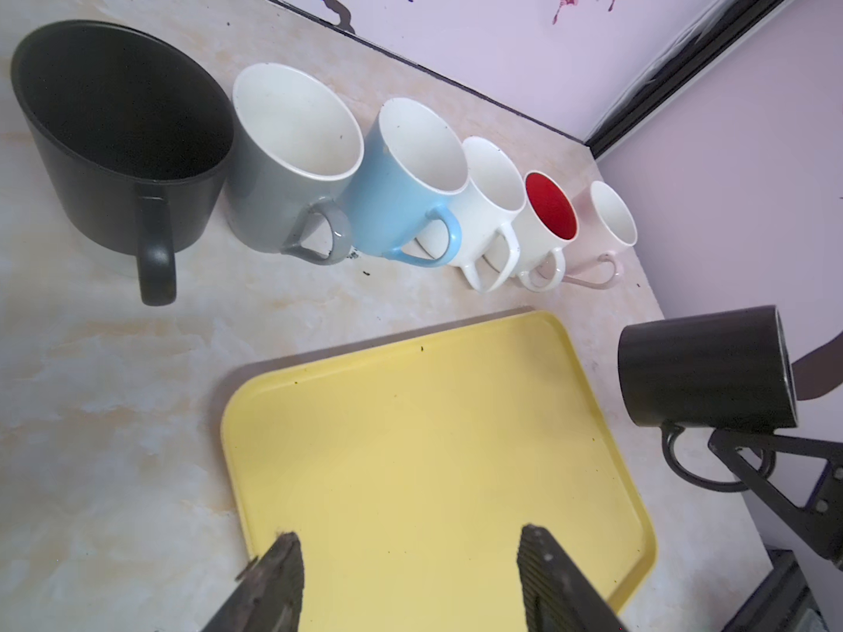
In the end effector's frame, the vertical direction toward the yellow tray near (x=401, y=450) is down.
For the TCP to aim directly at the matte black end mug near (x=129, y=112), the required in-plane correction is 16.0 cm to the left and 9.4 cm up.
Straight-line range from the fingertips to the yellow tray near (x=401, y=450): 21.1 cm.
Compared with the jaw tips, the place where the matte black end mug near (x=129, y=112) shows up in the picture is higher.
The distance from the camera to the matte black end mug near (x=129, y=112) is 22.4 cm.
